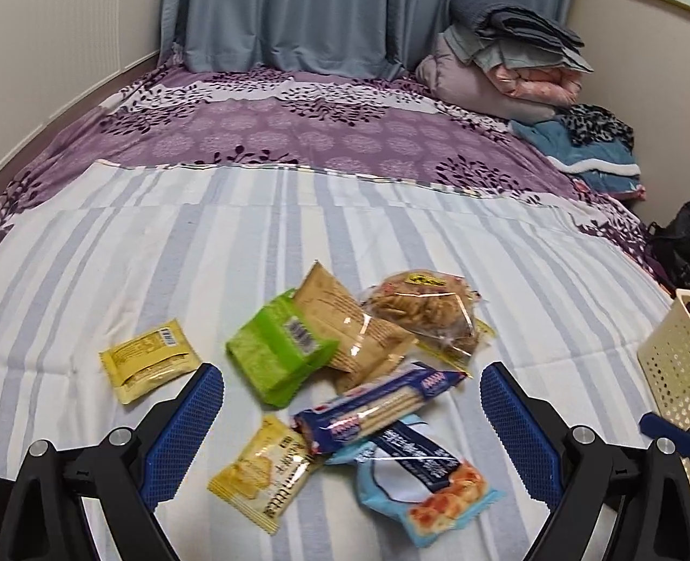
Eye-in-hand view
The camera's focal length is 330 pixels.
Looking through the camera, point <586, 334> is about 32 cm away.
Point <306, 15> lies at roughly 102 cm from the camera.
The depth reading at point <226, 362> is 25 cm.
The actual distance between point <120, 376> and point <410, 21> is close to 150 cm.
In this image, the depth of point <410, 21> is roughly 106 cm.
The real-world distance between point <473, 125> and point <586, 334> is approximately 94 cm.
